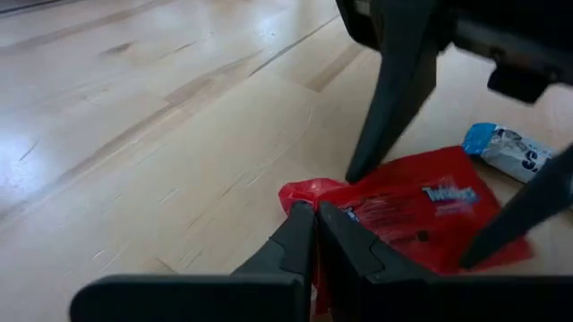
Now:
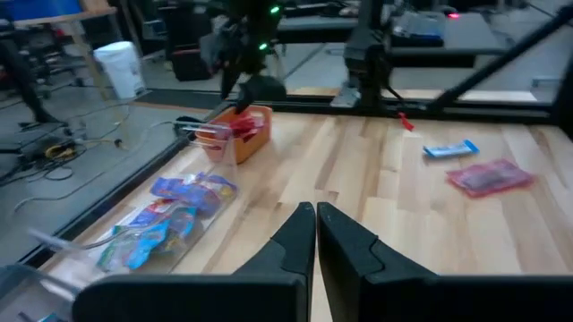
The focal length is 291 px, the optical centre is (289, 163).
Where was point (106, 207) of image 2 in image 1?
out of view
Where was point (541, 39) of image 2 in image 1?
out of view
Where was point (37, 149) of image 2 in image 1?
out of view
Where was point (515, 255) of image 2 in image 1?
out of view
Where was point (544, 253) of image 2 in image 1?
out of view
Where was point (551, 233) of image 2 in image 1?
out of view
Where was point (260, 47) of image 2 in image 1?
out of view
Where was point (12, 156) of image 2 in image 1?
out of view
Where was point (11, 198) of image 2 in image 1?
out of view
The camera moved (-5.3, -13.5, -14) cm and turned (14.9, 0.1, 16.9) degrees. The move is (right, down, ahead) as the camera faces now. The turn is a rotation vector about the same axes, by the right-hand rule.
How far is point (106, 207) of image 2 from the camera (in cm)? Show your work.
Match in image 1: out of view, so can't triangulate
Depth by eye ≈ 47.9 cm
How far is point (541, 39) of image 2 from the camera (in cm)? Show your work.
Match in image 1: out of view, so can't triangulate
Depth by eye ≈ 48.8 cm
